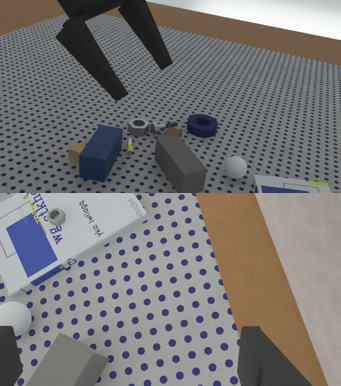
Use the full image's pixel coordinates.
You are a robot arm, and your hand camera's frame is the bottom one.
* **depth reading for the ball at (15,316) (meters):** 0.353
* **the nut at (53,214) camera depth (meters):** 0.411
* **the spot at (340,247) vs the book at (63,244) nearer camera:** book at (63,244)
